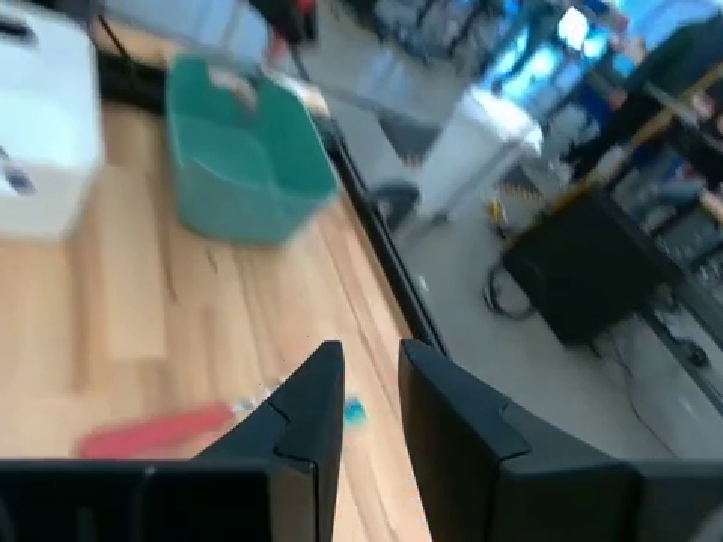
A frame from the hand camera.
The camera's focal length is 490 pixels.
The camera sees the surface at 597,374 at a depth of 241cm.
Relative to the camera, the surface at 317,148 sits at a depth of 50cm.
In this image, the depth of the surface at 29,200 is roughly 31cm.
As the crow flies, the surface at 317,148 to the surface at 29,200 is 27cm.
